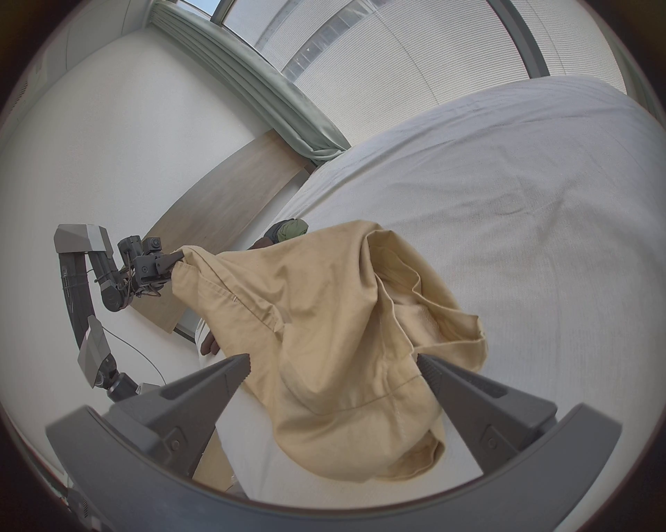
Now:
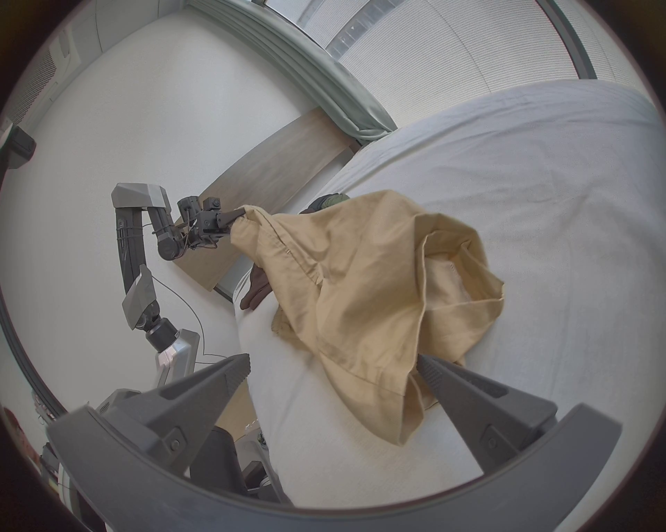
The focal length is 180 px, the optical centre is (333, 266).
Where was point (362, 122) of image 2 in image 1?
[316, 142]
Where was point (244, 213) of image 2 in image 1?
[182, 256]
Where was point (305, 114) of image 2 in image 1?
[259, 137]
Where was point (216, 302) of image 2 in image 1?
[178, 344]
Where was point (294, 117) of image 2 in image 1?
[248, 141]
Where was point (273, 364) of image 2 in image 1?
[241, 422]
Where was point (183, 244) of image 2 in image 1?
[127, 292]
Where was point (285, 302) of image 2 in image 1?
hidden
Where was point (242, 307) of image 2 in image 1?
[203, 351]
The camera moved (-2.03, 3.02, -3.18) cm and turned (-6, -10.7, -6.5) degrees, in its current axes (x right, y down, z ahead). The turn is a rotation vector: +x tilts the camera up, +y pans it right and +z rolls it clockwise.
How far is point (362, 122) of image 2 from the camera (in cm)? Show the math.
Match in image 1: (316, 142)
Lens distortion: too large to triangulate
Depth by eye ~ 105.2 cm
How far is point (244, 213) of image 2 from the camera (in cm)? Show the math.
Match in image 1: (182, 256)
Lens distortion: too large to triangulate
Depth by eye ~ 31.6 cm
